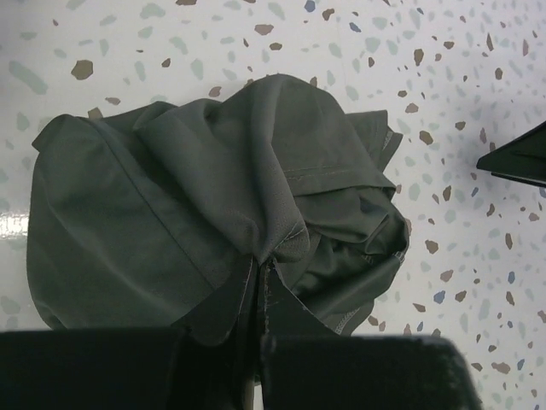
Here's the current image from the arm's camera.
Question: distance camera the spot at pixel (55,84)
Give it in cm. Return JSON.
Answer: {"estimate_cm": 26.1}

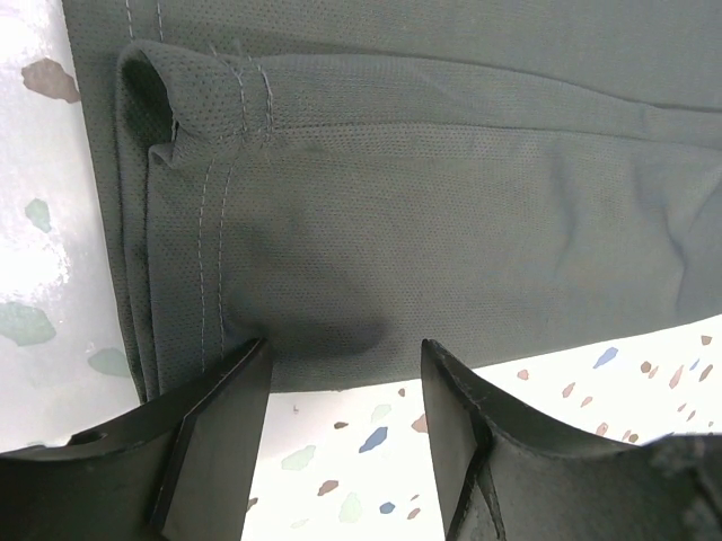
Question: distance camera the spot at pixel (65,348)
Give it in cm. Return JSON.
Answer: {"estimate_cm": 12.4}

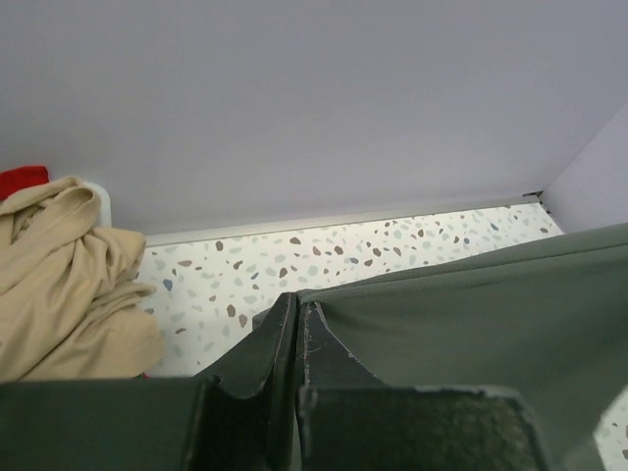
Question: distance camera the spot at pixel (38,214)
Give it in cm. Return JSON.
Answer: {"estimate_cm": 41.6}

